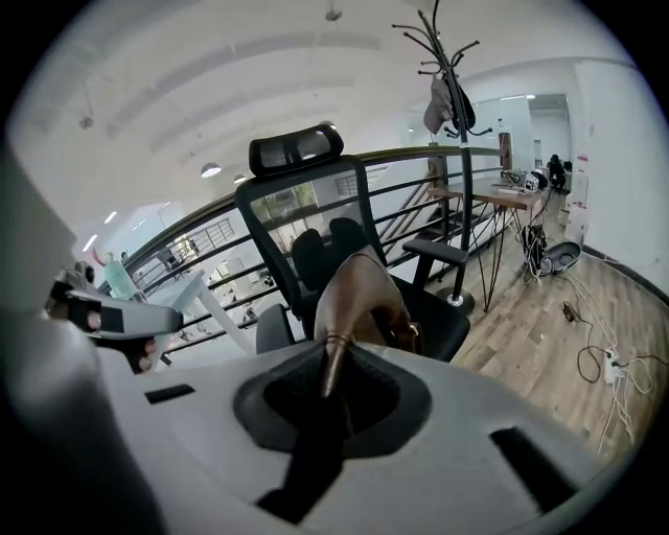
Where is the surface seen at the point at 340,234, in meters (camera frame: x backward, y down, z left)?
(-0.616, -0.111, -0.019)

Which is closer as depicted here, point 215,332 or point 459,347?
point 459,347

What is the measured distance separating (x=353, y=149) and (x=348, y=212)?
4.289 metres

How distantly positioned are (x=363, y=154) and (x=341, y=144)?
307 millimetres

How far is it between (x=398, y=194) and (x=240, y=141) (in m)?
4.496

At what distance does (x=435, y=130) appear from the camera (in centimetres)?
52.1

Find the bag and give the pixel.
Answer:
[361, 297]

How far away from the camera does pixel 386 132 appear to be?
10.485 ft

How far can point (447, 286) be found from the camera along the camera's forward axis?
110.7 cm

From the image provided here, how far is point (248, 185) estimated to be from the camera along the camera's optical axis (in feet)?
1.585

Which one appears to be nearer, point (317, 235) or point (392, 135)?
point (317, 235)

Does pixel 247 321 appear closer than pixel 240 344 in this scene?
No

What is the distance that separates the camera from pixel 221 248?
0.737 metres

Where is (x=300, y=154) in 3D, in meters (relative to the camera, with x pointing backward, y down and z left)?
(-0.524, -0.414, 0.133)

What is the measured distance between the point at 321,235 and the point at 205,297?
0.656 m

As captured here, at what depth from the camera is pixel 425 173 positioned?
8.448 ft

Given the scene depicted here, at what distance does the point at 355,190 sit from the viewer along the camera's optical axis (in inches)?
24.18

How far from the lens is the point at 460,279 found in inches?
33.21
